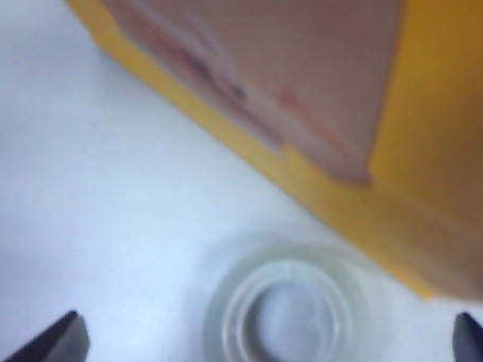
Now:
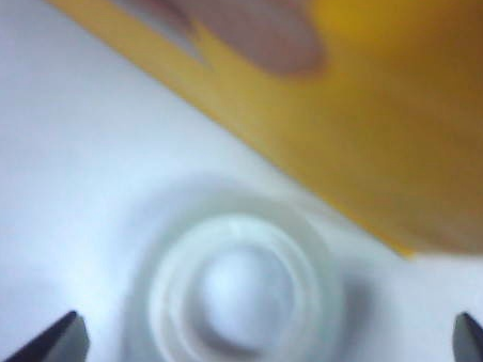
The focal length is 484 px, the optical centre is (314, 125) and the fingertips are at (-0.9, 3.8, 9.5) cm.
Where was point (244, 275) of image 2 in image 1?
[291, 307]
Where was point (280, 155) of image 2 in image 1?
[328, 214]
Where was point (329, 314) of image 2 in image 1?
[359, 341]
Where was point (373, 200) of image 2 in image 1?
[399, 254]
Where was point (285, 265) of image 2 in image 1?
[326, 301]
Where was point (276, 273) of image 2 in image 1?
[317, 307]
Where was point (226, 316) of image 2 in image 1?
[274, 338]
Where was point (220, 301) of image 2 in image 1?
[271, 326]
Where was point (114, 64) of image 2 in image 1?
[201, 141]
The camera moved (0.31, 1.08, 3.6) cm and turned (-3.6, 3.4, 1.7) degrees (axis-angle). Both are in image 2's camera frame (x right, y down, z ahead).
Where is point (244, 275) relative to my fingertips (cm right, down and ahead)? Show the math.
Match in image 1: (291, 307)
Lens distortion: small
With the camera's turn undone = (291, 307) rotated by (3.6, -3.4, -1.7) degrees = (268, 275)
Parallax in x = 268 - 244 = 24 px
Pixels from centre = 268 - 314 = -46 px
Depth = (focal length * move right - pixels from centre * move ahead) / parallax = (484 * 0.31 - (-46) * 3.6) / 24 = (150.04 - (-165.6)) / 24 = 315.64 / 24 = 13.2 cm
Right of the camera = (x - centre x) * depth / focal length = (244 - 314) * 13.2 / 484 = -1.9 cm
Down from the camera = (y - centre y) * depth / focal length = (275 - 125) * 13.2 / 484 = 4.1 cm
Offset = (right, down, depth) - fingertips = (-1.9, 4.1, 13.2) - (-0.9, 3.8, 9.5) = (-1.0, 0.3, 3.7) cm
If I closed now, would that point be between the fingertips? no
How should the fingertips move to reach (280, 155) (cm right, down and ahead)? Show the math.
Match in image 1: (328, 214)
Lens distortion: small
With the camera's turn undone = (328, 214) rotated by (3.6, -3.4, -1.7) degrees = (301, 183)
Parallax in y = 183 - 155 = 28 px
Pixels from centre = 183 - 125 = 58 px
Depth = (focal length * move down - pixels from centre * move ahead) / parallax = (484 * 1.08 - 58 * 3.6) / 28 = (522.72 - 208.8) / 28 = 313.92 / 28 = 11.2 cm
Right of the camera = (x - centre x) * depth / focal length = (280 - 314) * 11.2 / 484 = -0.8 cm
Down from the camera = (y - centre y) * depth / focal length = (155 - 125) * 11.2 / 484 = 0.7 cm
Offset = (right, down, depth) - fingertips = (-0.8, 0.7, 11.2) - (-0.9, 3.8, 9.5) = (0.1, -3.1, 1.7) cm
If I closed now, would that point be between the fingertips? no
